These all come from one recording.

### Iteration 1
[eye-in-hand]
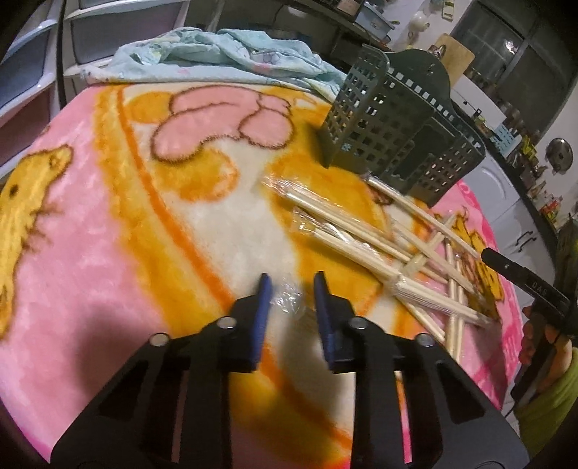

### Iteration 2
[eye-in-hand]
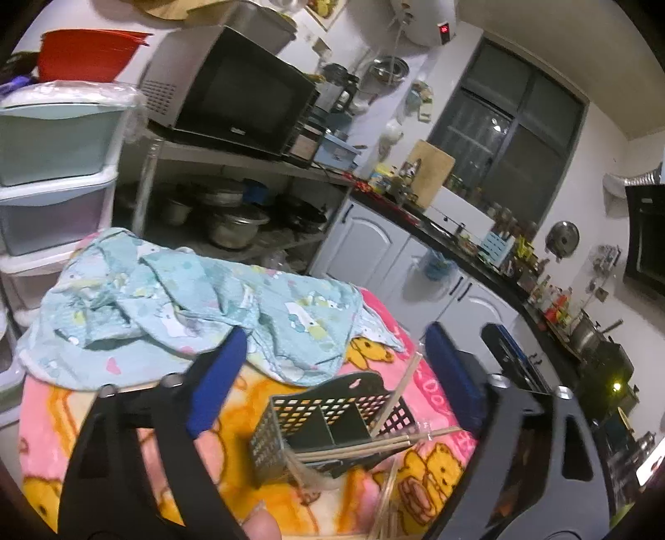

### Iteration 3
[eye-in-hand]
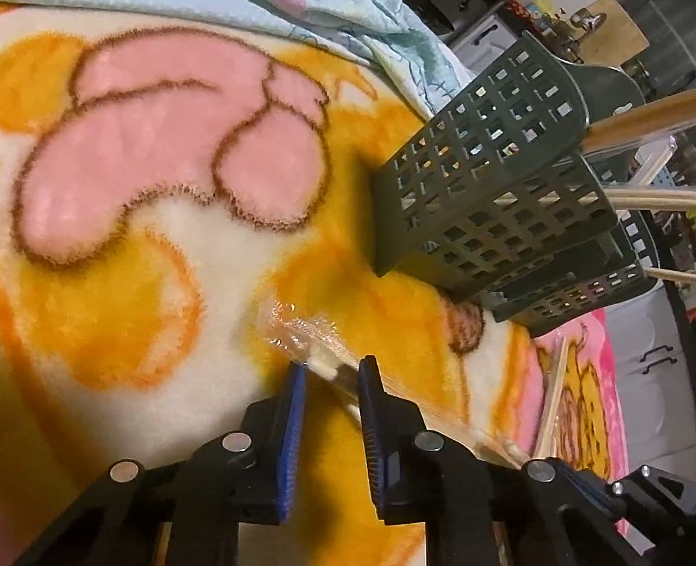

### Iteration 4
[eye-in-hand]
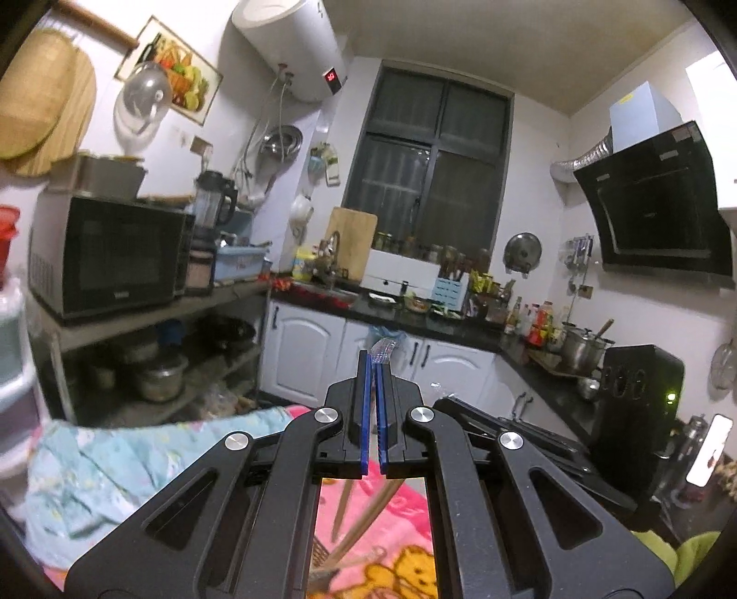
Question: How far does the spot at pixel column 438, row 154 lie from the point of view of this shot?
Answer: 197.8 centimetres

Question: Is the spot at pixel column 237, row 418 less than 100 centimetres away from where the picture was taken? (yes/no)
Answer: yes

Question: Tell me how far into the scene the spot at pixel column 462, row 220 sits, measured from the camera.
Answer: 198.5 centimetres

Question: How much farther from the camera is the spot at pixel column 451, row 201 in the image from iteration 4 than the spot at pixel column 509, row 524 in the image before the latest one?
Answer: 193.1 centimetres

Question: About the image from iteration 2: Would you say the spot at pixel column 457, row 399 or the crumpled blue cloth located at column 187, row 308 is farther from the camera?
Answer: the crumpled blue cloth located at column 187, row 308

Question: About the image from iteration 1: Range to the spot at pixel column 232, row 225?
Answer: 13.4 centimetres

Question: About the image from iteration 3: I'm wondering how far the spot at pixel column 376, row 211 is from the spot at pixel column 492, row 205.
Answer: 7.0 centimetres

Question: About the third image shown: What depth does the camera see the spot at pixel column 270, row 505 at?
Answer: 6.2 centimetres

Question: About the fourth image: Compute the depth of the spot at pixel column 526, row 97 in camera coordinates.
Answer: 171.0 centimetres

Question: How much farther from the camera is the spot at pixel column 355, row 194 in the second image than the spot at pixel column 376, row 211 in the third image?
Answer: 125.7 centimetres

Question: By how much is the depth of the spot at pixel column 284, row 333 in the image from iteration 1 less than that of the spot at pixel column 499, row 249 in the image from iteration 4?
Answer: 176.1 centimetres

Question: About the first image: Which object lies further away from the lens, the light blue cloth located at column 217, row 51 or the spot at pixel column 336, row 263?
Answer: the light blue cloth located at column 217, row 51

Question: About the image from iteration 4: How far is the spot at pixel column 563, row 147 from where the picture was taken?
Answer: 170.3 centimetres

